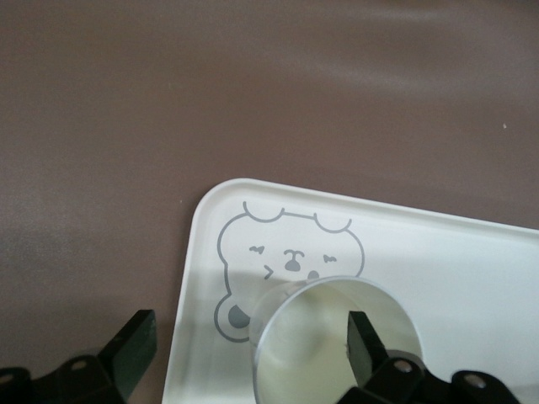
Prompt: Where should a robot be, left or right of the tray at (463,275), to push it away from the side edge of the picture it's nearest?
Response: right

Prompt: If the camera were level and pointing due south, would the tray at (463,275) be toward the east or west?
Response: west

